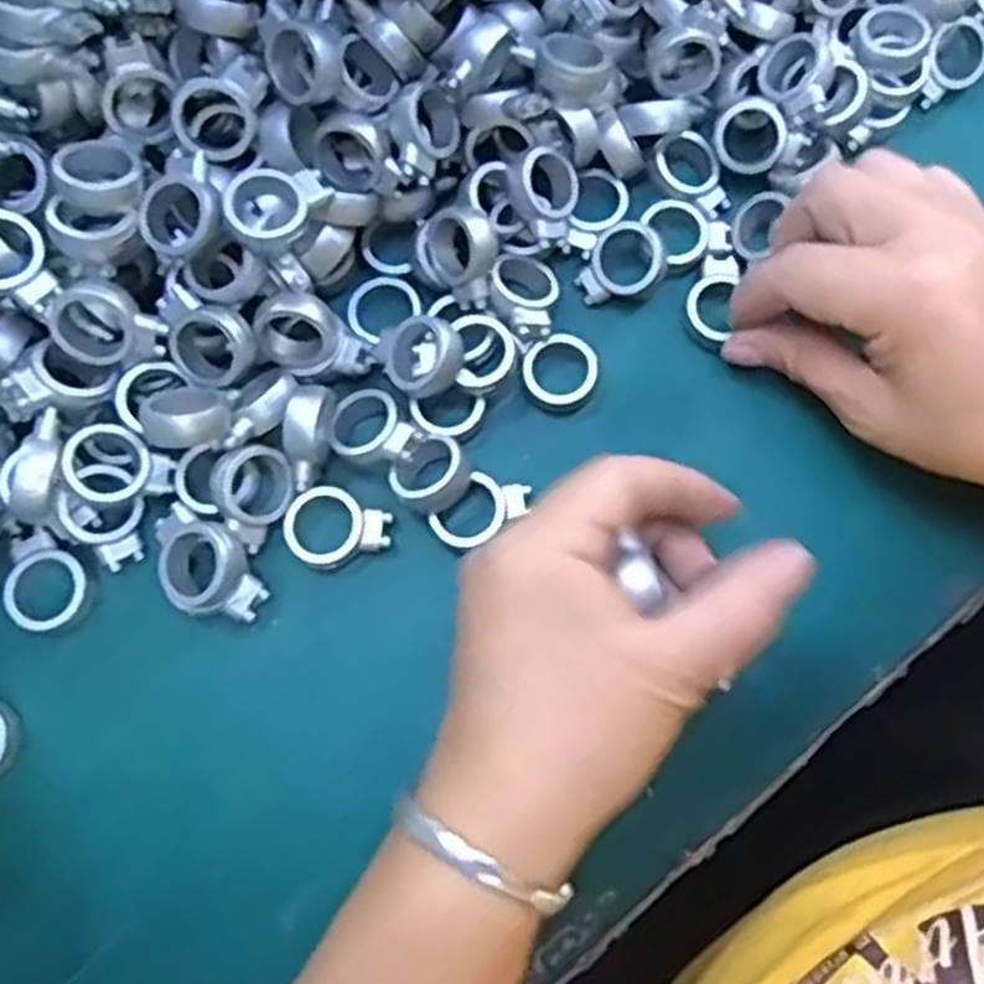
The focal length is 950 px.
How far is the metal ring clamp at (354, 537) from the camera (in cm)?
31.1
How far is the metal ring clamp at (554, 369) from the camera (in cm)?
33.0
